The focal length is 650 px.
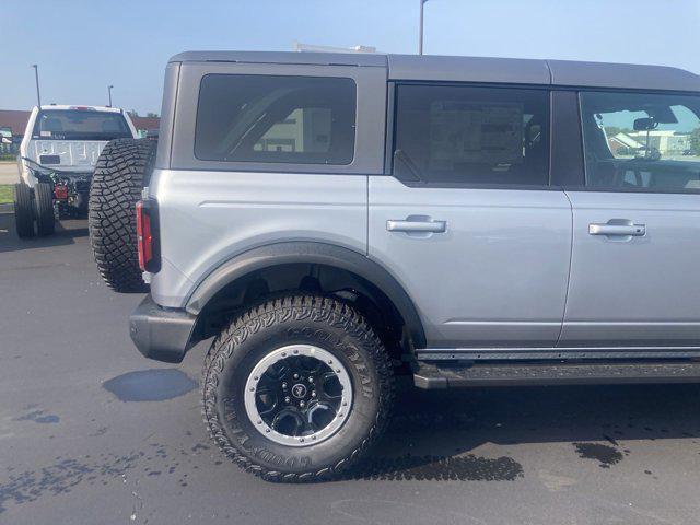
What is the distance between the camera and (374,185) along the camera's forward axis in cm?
330

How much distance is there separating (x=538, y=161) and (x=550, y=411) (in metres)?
1.74

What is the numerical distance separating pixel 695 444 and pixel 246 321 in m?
2.70

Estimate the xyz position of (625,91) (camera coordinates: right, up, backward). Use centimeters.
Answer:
(148, 92, -351)

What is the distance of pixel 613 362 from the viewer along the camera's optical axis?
3520 mm

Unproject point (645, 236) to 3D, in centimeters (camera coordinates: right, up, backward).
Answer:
(153, 13, -337)

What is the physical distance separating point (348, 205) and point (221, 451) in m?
1.44

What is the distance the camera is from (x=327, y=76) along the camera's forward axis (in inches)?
132

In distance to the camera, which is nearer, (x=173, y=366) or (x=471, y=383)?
(x=471, y=383)

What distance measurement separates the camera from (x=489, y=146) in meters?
3.43

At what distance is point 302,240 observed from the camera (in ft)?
10.7

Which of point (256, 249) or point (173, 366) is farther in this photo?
point (173, 366)

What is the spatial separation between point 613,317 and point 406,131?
147 centimetres

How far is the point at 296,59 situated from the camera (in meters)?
3.36

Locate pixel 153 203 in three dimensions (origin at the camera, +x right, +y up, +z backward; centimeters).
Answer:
(-97, 29, -322)

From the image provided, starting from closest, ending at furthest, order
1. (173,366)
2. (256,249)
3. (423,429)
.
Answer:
(256,249) → (423,429) → (173,366)

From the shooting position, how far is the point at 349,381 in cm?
333

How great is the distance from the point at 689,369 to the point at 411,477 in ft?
5.21

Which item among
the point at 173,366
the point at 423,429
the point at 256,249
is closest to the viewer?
the point at 256,249

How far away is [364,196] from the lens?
3.27 meters

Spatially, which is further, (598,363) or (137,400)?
(137,400)

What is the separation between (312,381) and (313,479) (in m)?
0.51

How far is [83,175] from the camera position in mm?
10547
